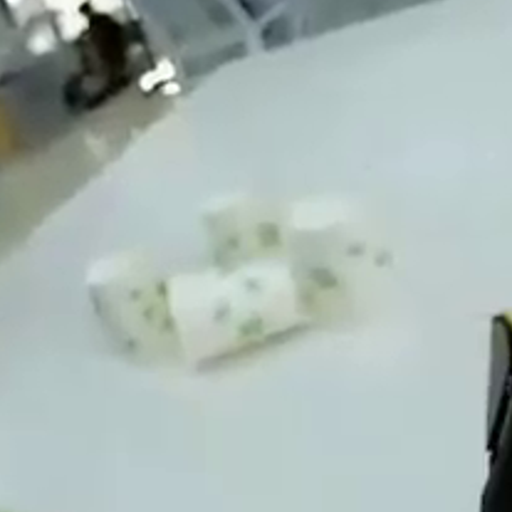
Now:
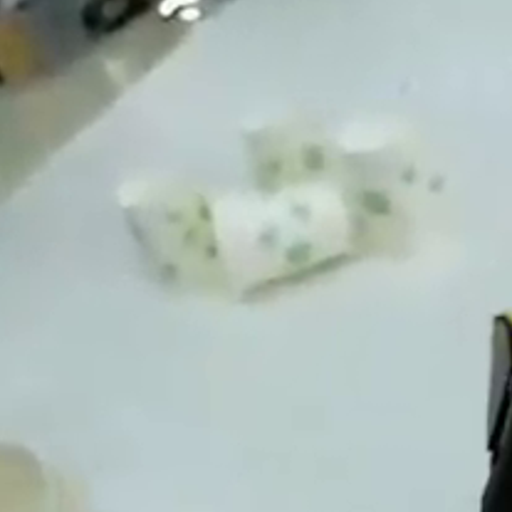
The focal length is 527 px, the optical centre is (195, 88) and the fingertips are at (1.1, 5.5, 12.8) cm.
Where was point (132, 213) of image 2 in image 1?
[97, 291]
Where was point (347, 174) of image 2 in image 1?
[296, 251]
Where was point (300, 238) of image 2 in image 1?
[252, 313]
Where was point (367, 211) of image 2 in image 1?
[315, 285]
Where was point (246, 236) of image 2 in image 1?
[200, 312]
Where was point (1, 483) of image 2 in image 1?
out of view
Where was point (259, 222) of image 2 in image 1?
[213, 298]
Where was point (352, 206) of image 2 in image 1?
[300, 281]
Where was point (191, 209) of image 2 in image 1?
[150, 287]
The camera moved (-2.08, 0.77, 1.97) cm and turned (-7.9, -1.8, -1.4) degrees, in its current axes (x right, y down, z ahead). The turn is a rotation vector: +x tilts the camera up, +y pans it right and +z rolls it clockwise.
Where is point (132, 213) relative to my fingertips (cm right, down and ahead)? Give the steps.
Same point in image 1: (97, 291)
Lens distortion: too large to triangulate
Depth ~ 35.4 cm
Right of the camera ~ -4.4 cm
Down from the camera ~ 8.7 cm
From the fingertips = (right, down, depth) - fingertips = (-4.4, 8.7, 35.4) - (1.1, 5.5, 12.8) = (-5.5, 3.2, 22.6) cm
Would closing now pinch that exact spot? no
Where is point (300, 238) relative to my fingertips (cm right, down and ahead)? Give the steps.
Same point in image 1: (252, 313)
Lens distortion: noticeable, but triangulation still works here
Corrected for the turn = (252, 313) rotated by (7.9, 1.8, 1.4) degrees = (261, 233)
Disparity in x = 261 - 300 = -39 px
Pixels from centre = 261 - 195 = 66 px
Depth = (focal length * move right - pixels from centre * move ahead) / disparity = (527 * (-2.08) - 66 * 1.97) / (-39) = (-1096.16 - 130.02) / (-39) = -1226.18 / (-39) = 31.4 cm
Right of the camera ~ 6.5 cm
Down from the camera ~ 9.4 cm
From the fingertips = (right, down, depth) - fingertips = (6.5, 9.4, 31.4) - (1.1, 5.5, 12.8) = (5.4, 3.9, 18.6) cm
Would closing now pinch that exact spot? no
